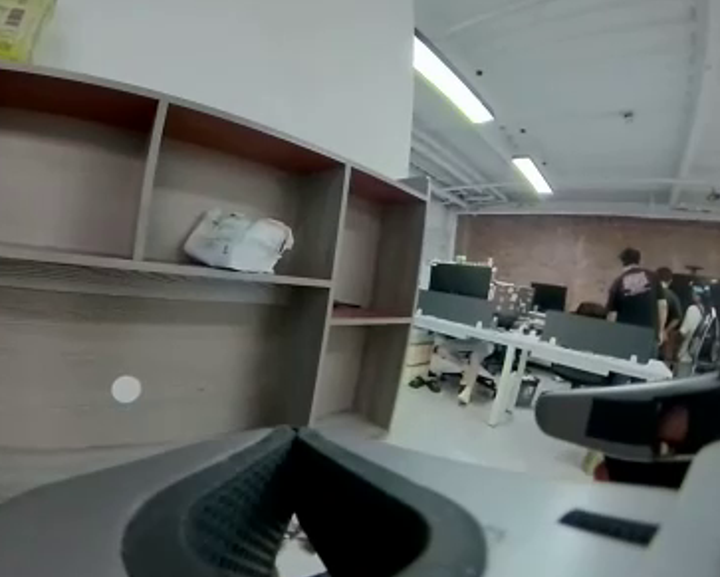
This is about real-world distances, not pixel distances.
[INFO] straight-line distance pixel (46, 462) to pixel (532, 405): 3.729 metres
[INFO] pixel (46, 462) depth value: 0.262 metres
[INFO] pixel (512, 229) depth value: 5.132 metres
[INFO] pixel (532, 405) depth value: 3.015 metres
